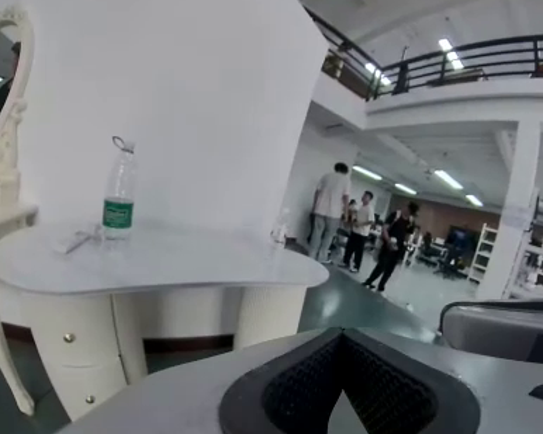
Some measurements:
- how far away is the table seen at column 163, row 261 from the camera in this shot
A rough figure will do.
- 67 cm
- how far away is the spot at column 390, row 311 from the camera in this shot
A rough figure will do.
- 203 cm
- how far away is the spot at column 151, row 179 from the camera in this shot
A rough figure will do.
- 91 cm
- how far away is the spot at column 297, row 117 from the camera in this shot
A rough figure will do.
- 110 cm
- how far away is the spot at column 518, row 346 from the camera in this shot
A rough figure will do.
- 4 cm
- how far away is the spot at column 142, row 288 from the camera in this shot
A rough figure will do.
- 50 cm
